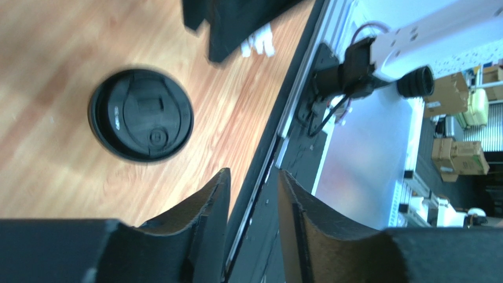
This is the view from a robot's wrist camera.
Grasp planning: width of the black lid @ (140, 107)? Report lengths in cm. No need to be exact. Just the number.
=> 8
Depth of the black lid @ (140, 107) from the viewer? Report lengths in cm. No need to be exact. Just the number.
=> 21
